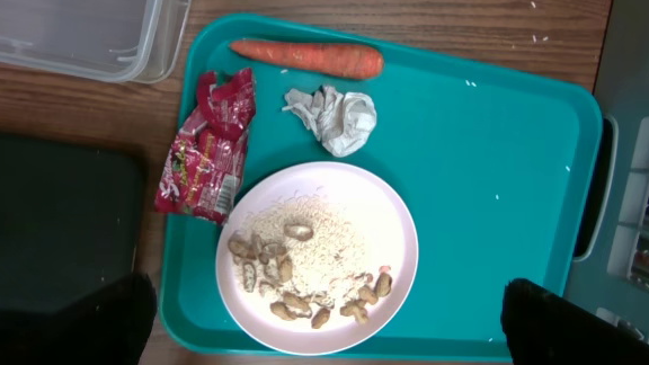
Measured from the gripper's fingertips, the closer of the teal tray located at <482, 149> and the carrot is the carrot.
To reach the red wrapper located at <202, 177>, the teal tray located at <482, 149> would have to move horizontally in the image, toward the left.
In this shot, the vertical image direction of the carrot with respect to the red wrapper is up.
